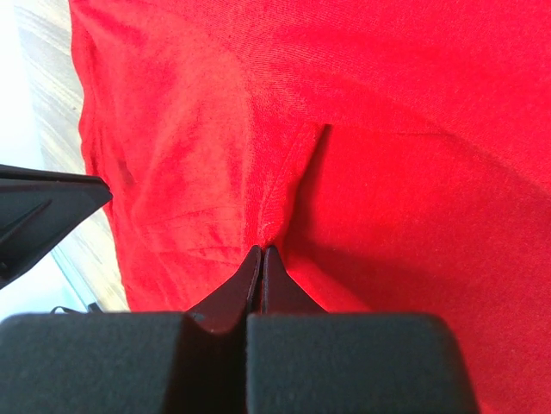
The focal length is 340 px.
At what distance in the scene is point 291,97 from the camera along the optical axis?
123 millimetres

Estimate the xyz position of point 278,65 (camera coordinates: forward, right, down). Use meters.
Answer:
(0.125, 0.000, -0.053)

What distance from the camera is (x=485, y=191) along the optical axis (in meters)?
0.096

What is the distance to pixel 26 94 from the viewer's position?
0.405 metres

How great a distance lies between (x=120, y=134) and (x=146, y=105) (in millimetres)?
46

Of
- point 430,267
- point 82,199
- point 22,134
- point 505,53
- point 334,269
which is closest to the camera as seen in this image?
point 505,53

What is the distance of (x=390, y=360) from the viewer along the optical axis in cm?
3.1

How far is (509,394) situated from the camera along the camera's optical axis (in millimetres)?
106

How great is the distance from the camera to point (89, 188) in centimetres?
21.7

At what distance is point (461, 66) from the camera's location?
88 millimetres

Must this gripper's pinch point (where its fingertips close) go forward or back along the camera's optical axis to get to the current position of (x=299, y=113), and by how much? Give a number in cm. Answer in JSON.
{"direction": "back", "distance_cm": 2.5}

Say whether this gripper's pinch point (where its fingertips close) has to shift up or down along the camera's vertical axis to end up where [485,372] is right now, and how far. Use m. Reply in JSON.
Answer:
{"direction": "down", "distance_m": 0.034}

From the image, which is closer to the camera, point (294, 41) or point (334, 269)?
point (294, 41)

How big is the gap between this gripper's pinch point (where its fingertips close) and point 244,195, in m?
0.027

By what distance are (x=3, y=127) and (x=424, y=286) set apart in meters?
0.518

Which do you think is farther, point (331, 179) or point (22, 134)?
point (22, 134)

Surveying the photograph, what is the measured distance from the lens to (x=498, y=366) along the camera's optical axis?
0.350ft

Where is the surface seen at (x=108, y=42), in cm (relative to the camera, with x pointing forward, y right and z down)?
(21.7, -10.9, -10.8)

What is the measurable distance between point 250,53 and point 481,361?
0.139 metres

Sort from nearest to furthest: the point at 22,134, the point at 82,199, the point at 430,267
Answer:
the point at 430,267, the point at 82,199, the point at 22,134

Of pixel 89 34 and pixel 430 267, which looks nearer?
pixel 430 267

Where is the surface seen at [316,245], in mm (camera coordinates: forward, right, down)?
(144, 16, 15)

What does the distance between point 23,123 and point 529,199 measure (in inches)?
21.01

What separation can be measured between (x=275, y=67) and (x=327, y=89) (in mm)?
25

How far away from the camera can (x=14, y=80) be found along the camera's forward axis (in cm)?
41.7

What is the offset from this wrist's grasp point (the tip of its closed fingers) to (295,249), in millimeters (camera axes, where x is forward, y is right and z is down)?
(2, 13, -1)

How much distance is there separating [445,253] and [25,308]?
705mm
